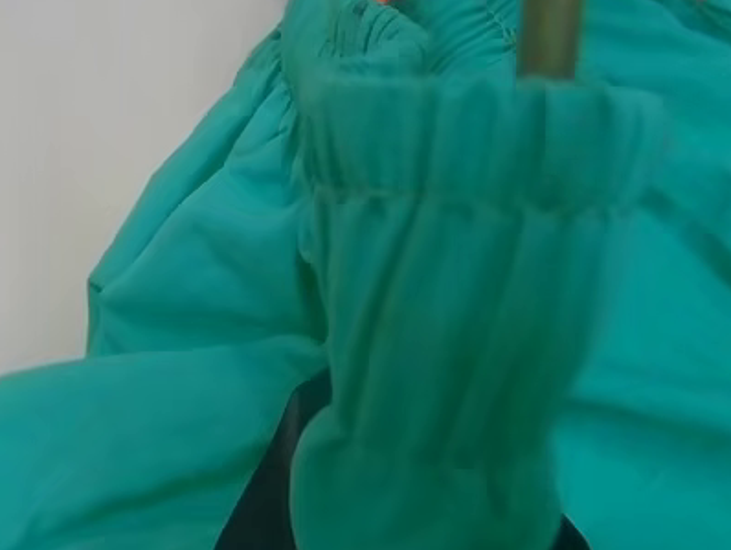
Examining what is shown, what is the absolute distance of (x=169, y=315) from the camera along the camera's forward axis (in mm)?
115

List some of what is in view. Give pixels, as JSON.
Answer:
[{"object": "gathered waistband", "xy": [456, 341]}]

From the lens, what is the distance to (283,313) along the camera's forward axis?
0.363 feet

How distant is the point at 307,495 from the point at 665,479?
2.18 inches

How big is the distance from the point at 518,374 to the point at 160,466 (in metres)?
0.06

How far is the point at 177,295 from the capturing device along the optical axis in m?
0.11

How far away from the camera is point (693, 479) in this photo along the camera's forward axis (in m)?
0.10

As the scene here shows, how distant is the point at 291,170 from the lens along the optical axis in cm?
11.9

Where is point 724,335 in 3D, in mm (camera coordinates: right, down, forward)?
(51, 9, 106)

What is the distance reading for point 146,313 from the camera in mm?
116

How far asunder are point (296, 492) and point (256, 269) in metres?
0.05

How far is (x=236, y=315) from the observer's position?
0.370 feet

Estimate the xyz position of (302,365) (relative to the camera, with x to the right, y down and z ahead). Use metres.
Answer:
(-0.009, 0.013, 0.104)

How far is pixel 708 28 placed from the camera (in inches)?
5.46

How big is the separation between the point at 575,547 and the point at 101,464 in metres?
0.07
